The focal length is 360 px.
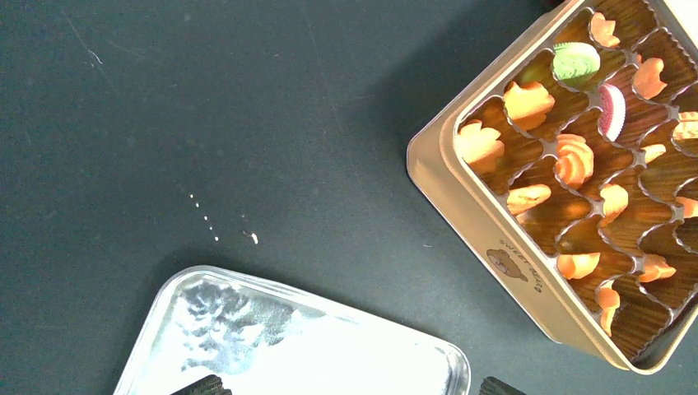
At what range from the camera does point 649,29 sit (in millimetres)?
226

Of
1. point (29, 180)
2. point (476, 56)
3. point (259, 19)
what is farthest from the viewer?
point (476, 56)

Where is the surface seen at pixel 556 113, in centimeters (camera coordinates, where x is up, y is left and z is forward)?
(5.2, -12.2, 21.2)

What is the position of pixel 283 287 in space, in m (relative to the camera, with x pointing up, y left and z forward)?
(-0.048, 0.038, 0.198)

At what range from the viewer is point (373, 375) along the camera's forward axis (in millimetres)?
209

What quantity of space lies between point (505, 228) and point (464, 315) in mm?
76

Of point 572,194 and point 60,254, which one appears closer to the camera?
point 60,254

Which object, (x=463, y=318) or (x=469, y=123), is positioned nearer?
(x=469, y=123)

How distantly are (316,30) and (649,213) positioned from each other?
22.9cm

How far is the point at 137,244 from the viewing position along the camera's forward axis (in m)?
0.18

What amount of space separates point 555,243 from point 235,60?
205 mm

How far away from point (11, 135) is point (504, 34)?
30.0 centimetres

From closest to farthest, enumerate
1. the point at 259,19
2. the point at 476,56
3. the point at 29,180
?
the point at 29,180, the point at 259,19, the point at 476,56

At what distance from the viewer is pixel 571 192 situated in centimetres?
19.7

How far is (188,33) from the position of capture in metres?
0.20

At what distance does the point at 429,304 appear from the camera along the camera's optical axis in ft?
0.73

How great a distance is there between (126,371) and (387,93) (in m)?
0.21

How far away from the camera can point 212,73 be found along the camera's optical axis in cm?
20.1

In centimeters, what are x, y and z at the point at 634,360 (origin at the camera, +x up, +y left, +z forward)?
(-9.0, -15.9, 20.0)

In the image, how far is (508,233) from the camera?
7.22 inches

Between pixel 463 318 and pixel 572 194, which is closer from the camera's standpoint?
pixel 572 194

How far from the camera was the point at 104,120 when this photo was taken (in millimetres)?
185

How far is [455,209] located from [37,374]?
228 millimetres
